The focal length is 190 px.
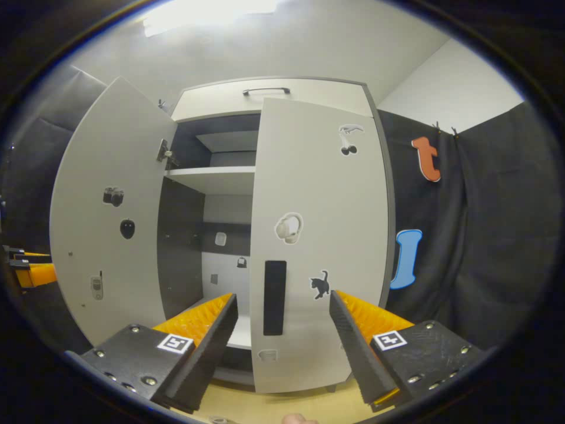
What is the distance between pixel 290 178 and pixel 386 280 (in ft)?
0.98

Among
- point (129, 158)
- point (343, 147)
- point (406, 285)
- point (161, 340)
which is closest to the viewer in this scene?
point (161, 340)

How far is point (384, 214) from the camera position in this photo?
1.105 ft

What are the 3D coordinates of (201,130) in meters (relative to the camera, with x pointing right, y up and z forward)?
(-0.228, 0.263, 0.453)

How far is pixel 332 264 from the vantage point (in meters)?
0.32

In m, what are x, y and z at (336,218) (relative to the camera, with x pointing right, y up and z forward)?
(0.099, -0.013, 0.333)

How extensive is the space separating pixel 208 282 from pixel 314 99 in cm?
76.8

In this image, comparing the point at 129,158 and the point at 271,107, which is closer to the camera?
the point at 129,158

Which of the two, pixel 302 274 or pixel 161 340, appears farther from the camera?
pixel 302 274

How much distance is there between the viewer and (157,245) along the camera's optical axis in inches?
14.58

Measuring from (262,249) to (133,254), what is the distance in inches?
10.29

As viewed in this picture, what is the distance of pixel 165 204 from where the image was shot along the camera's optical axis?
15.97 inches

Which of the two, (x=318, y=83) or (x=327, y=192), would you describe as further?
(x=318, y=83)

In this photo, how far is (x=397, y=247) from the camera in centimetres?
70.8

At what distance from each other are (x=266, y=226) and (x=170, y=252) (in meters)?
0.31

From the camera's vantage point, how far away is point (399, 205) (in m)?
0.72

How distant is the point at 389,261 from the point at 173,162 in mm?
566

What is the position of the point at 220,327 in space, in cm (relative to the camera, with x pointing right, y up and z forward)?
(-4.1, -8.6, 9.7)

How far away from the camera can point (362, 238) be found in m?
0.33

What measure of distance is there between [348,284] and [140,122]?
1.802ft

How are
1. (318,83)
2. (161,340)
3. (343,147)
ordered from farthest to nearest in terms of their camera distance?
(318,83)
(343,147)
(161,340)

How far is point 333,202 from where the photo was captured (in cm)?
33.7

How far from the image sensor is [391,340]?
0.06 m
